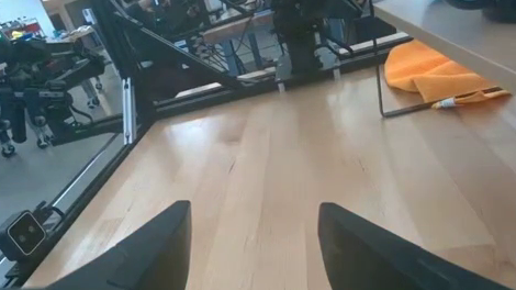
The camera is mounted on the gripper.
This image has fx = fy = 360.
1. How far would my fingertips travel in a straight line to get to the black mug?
23.9 cm.
